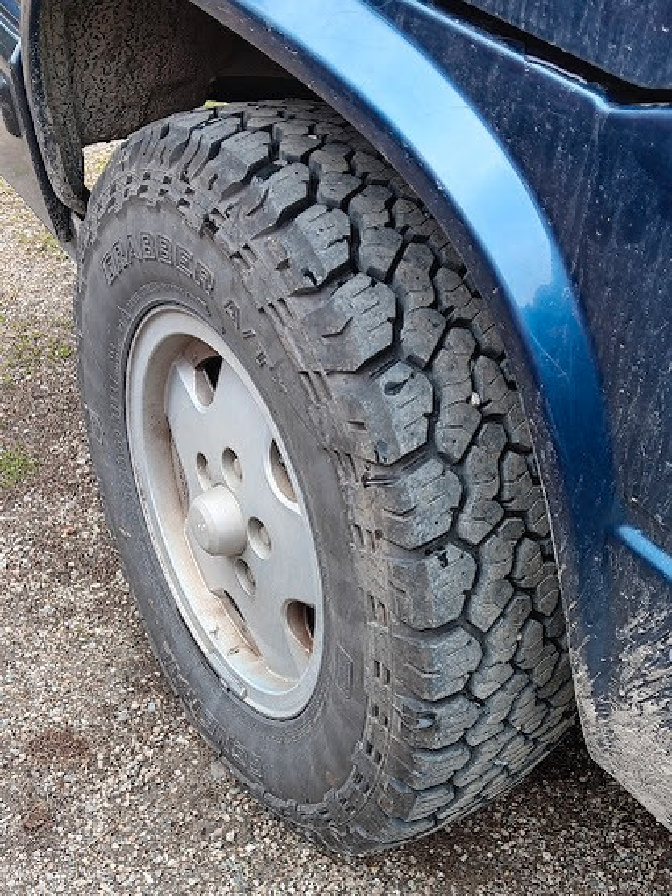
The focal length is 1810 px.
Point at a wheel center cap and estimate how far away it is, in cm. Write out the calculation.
Position in the image: (218, 522)
Edge pixels: (205, 492), (231, 556)
Size in the image = sqrt((231 - 205)**2 + (556 - 492)**2) = 69 px
Physical size ~ 6.8 cm
Depth = focal length * physical size / size in the image = 1810 * 6.8 / 69 = 178.4 cm
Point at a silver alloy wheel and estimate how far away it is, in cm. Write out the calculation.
Position in the image: (223, 513)
Edge pixels: (161, 306), (287, 716)
Size in the image = sqrt((287 - 161)**2 + (716 - 306)**2) = 429 px
Physical size ~ 42.9 cm
Depth = focal length * physical size / size in the image = 1810 * 42.9 / 429 = 181.0 cm
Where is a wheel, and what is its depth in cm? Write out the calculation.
Position in the image: (321, 476)
Edge pixels: (199, 115), (431, 830)
Size in the image = sqrt((431 - 199)**2 + (830 - 115)**2) = 752 px
Physical size ~ 64.8 cm
Depth = focal length * physical size / size in the image = 1810 * 64.8 / 752 = 156.0 cm
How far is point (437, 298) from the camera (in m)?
1.461
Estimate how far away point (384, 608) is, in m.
1.495
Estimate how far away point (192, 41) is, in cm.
192.2
